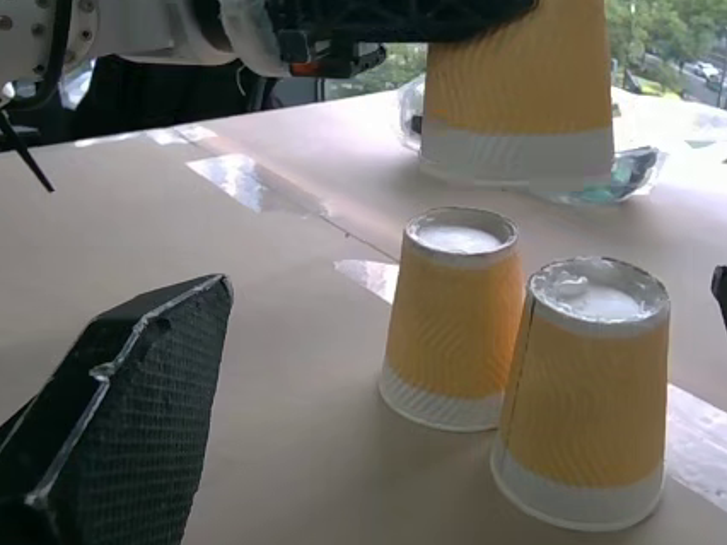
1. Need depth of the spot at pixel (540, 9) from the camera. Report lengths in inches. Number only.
9.2
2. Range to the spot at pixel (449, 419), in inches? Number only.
12.1
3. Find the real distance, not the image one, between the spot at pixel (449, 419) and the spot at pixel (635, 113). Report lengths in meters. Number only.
0.356
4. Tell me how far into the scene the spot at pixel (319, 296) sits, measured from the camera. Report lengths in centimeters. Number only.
41.9
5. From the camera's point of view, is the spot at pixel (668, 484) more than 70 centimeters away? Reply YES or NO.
NO.
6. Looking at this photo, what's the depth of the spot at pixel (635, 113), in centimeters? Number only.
53.9
